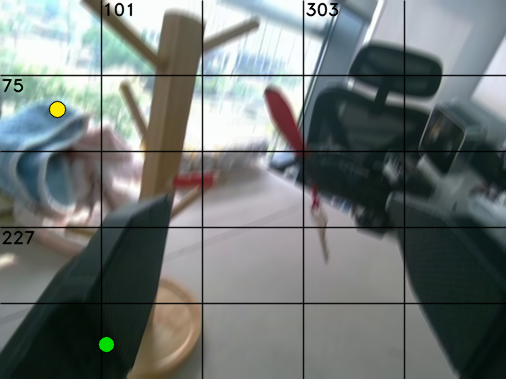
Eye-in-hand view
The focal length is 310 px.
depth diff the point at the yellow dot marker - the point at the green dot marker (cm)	39
